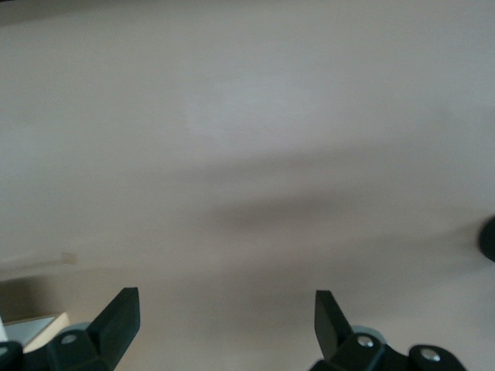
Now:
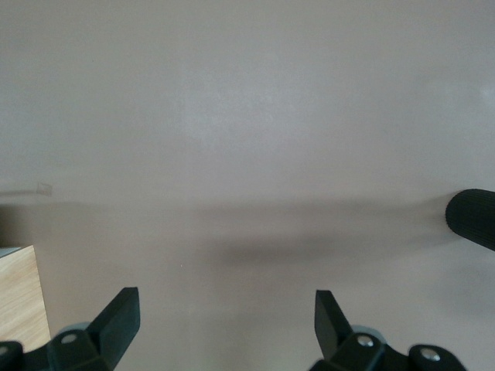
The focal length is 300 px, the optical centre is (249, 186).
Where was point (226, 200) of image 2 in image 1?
[251, 251]
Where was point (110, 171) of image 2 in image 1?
[132, 234]
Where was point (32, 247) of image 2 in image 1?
[65, 315]
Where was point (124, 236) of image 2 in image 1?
[153, 294]
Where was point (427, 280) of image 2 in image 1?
[462, 308]
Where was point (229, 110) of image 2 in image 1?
[244, 161]
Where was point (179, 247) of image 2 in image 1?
[209, 300]
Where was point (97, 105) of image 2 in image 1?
[109, 171]
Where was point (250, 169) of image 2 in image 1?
[273, 218]
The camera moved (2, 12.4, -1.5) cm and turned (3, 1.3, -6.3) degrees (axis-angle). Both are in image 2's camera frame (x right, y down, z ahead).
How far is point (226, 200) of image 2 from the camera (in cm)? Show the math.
Same point in image 1: (251, 251)
Lens distortion: small
Without the rotation = (251, 251) rotated by (-3, -1.3, 6.3) degrees = (236, 267)
Parallax in y = 267 − 200 = 67 px
Pixels from centre = 267 − 186 = 81 px
Depth = (focal length × move down − pixels from centre × move ahead) ÷ parallax = (300 × 12.4 − 81 × (-1.5)) ÷ 67 = (3720 − (-121.5)) ÷ 67 = 3841.5 ÷ 67 = 57.3 cm
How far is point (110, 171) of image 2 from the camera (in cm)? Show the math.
Same point in image 1: (132, 234)
Lens distortion: small
Without the rotation = (132, 234) rotated by (-3, -1.3, 6.3) degrees = (117, 237)
Parallax in y = 237 − 171 = 66 px
Pixels from centre = 237 − 186 = 51 px
Depth = (focal length × move down − pixels from centre × move ahead) ÷ parallax = (300 × 12.4 − 51 × (-1.5)) ÷ 66 = (3720 − (-76.5)) ÷ 66 = 3796.5 ÷ 66 = 57.5 cm
